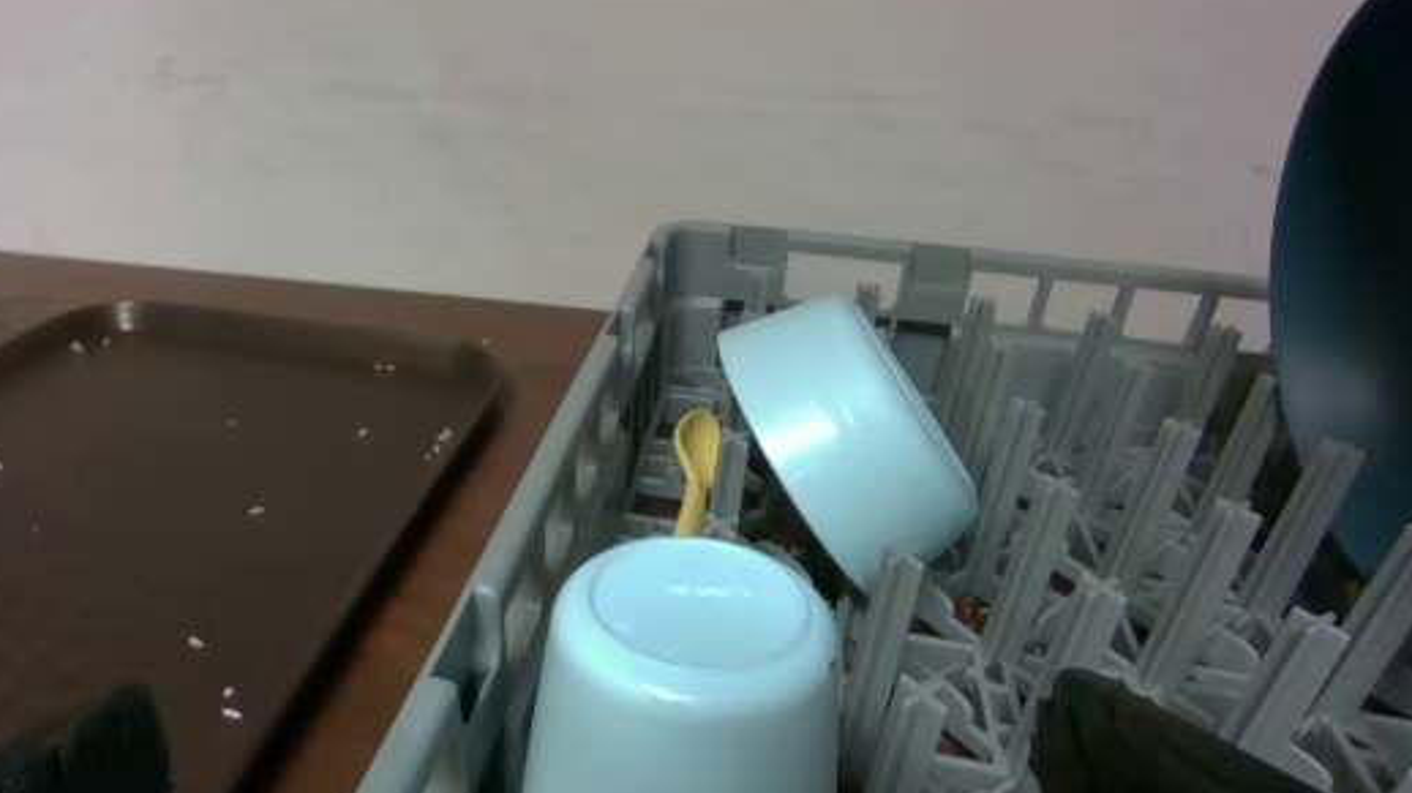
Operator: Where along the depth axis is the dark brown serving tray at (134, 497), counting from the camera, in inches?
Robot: 16.3 inches
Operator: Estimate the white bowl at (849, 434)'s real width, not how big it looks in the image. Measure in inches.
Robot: 2.1 inches
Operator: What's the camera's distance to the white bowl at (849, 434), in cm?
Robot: 28.5 centimetres
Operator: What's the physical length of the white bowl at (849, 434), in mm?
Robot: 98 millimetres
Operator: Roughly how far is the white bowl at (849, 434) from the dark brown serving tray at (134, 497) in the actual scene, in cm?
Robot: 32.5 centimetres
